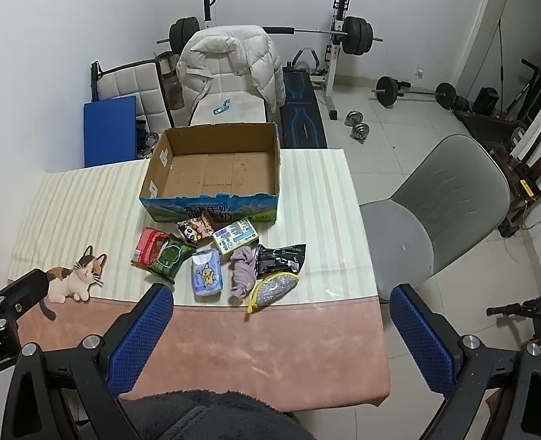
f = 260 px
1. What distance is the silver-yellow pouch located at (273,288) from the camera at?
A) 0.270 metres B) 0.540 metres
B
2. Estimate the camera's range to the red packet located at (147,246).
A) 0.394 metres B) 0.266 metres C) 0.862 metres D) 0.583 metres
D
3. The black bag located at (281,258) — depth?
A) 1.114 metres B) 0.296 metres C) 0.575 metres
C
4. How far away from the viewer does the purple cloth located at (242,271) sit?
A) 0.892 metres B) 1.415 metres C) 0.562 metres
C
5. Using depth, how far is the point at (323,374) from the table located at (266,346)?
A) 0.132 metres B) 0.252 metres
A
6. What is the range offset of the point at (120,211) behind the blue tissue pack located at (207,273)?
A) 0.139 metres B) 0.096 metres C) 0.067 metres D) 0.200 metres
B
7. How far does the camera sit from the pale box located at (237,236)?
A) 0.880 metres B) 0.392 metres C) 0.587 metres
C
8. Could you estimate how far the table located at (266,346) is from the camera?
A) 0.495 metres B) 0.878 metres
A
